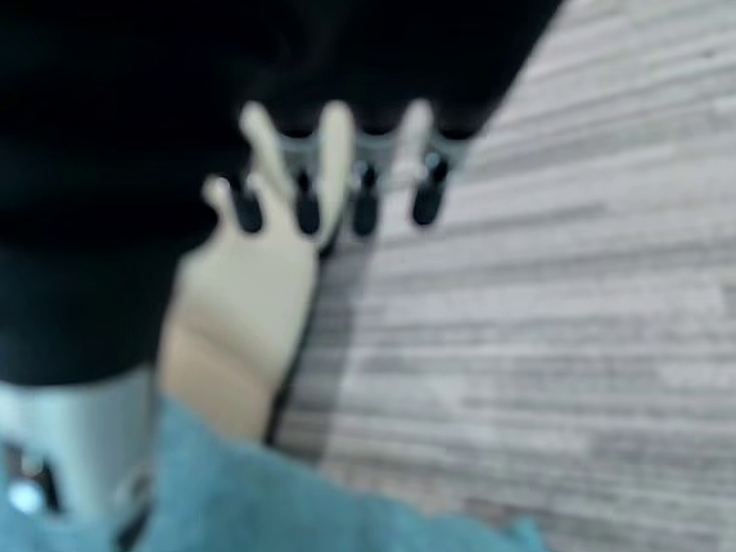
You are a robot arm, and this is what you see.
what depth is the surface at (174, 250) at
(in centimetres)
6.7 centimetres
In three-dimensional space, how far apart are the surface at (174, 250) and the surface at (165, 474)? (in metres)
0.114 metres
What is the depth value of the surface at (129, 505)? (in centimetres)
10.5 centimetres
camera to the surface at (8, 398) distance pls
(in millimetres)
72 millimetres
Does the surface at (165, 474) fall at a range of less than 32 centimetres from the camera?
yes
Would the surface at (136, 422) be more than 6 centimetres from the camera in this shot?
yes
